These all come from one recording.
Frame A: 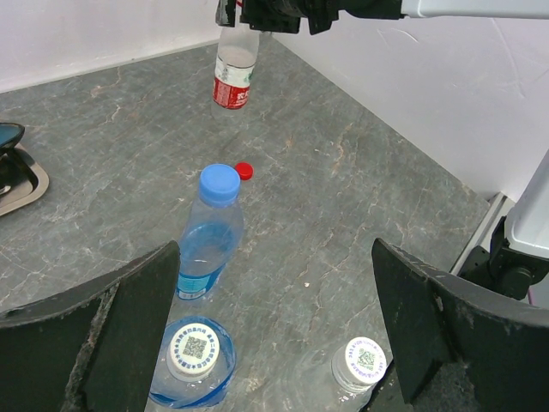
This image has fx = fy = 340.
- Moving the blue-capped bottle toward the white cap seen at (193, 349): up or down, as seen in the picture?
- down
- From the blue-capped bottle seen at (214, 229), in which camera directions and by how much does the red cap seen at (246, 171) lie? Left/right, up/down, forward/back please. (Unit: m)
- right 0.000 m; up 0.078 m; forward 0.275 m
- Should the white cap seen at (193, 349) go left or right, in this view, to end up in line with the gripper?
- right
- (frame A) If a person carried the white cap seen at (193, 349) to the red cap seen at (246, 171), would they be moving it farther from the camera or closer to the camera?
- farther
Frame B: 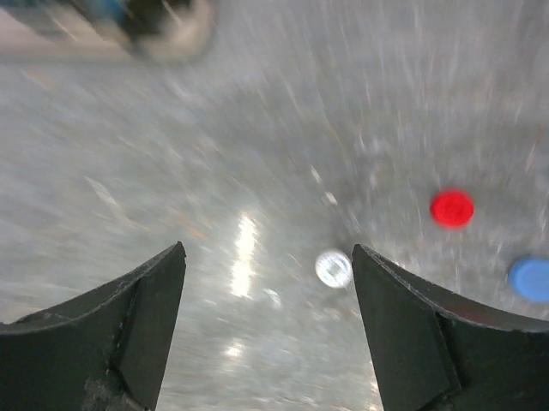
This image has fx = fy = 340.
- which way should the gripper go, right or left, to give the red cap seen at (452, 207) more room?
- left
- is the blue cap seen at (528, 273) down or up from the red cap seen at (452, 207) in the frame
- down
